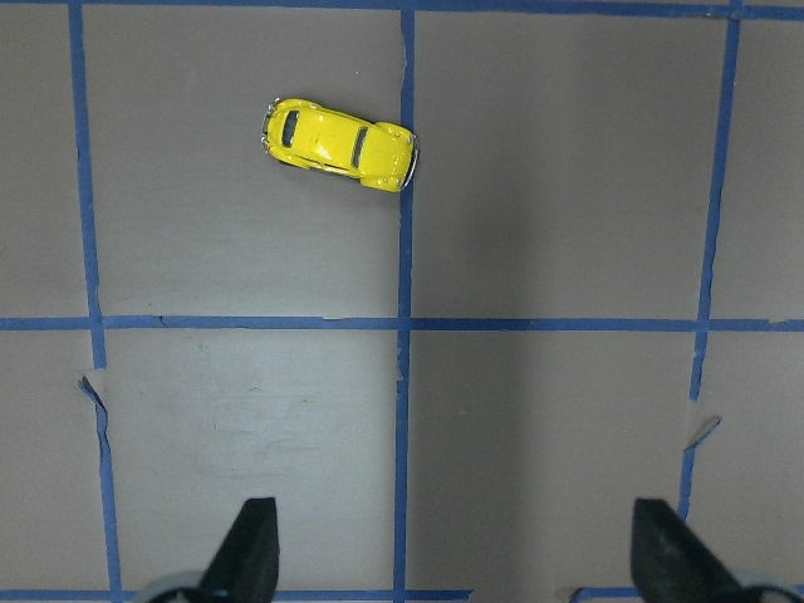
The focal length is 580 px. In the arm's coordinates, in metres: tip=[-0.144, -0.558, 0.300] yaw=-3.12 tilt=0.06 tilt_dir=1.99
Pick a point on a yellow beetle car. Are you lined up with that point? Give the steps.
Yellow beetle car: pixel (310, 137)
Where the gripper would land: (411, 312)
Error right in the image: about -0.072 m
Error up in the image: about 0.133 m
Image right, in the arm's axes = (cos(yaw), sin(yaw)) = (cos(-3.12), sin(-3.12)) = (-1.000, -0.022)
Image up, in the arm's axes = (-sin(yaw), cos(yaw)) = (0.022, -1.000)
Move = error right * image right + error up * image up = -0.072 * (-1.000, -0.022) + 0.133 * (0.022, -1.000) = (0.075, -0.131) m
New position = tip + move = (-0.144, -0.558) + (0.075, -0.131) = (-0.069, -0.689) m
Distance to move = sqrt(0.075^2 + (-0.131)^2) = 0.151 m
Lined up (within 0.02 m)? 0.151 >= 0.02, so no
